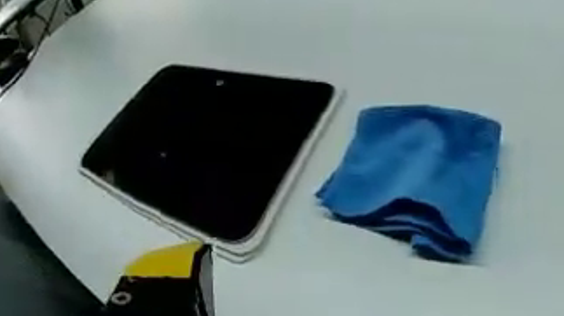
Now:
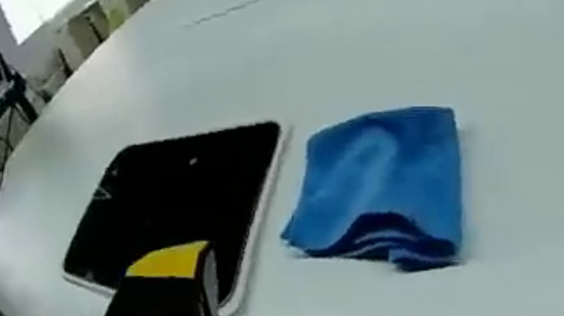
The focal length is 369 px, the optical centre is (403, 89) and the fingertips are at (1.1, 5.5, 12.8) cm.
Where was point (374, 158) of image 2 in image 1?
[420, 148]
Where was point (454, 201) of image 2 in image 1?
[481, 207]
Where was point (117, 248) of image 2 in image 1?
[145, 158]
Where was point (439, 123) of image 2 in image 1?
[486, 133]
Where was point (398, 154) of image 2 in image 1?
[444, 152]
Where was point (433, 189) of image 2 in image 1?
[466, 192]
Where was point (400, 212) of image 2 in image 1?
[434, 205]
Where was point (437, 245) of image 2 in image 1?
[457, 242]
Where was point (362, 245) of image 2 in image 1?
[390, 223]
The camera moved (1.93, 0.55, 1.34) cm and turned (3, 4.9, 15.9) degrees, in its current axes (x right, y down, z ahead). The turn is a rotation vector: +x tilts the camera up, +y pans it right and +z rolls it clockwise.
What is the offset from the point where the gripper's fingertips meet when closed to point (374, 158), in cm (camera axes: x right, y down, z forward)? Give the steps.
Match in image 1: (420, 148)
Lens distortion: small
With the camera's turn undone = (420, 148) rotated by (-3, -4.9, -15.9) degrees = (407, 165)
Shift in x = 407 - 374 = 33 px
Pixels from centre = 407 - 403 = 4 px
Depth = (focal length * move right - pixels from centre * move ahead) / shift = (369 * 1.93 - 4 * 1.34) / 33 = (712.17 - 5.36) / 33 = 706.81 / 33 = 21.4 cm
Right of the camera = (x - centre x) * depth / focal length = (374 - 403) * 21.4 / 369 = -1.7 cm
Down from the camera = (y - centre y) * depth / focal length = (158 - 89) * 21.4 / 369 = 4.0 cm
From the fingertips = (right, down, depth) - fingertips = (-1.7, 4.0, 21.4) - (1.1, 5.5, 12.8) = (-2.8, -1.5, 8.6) cm
Between the fingers? no
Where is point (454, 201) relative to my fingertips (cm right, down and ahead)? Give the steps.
Match in image 1: (481, 207)
Lens distortion: too large to triangulate
Depth by eye ~ 17.7 cm
Right of the camera ~ 2.6 cm
Down from the camera ~ 5.6 cm
From the fingertips = (right, down, depth) - fingertips = (2.6, 5.6, 17.7) - (1.1, 5.5, 12.8) = (1.5, 0.1, 4.9) cm
Between the fingers? no
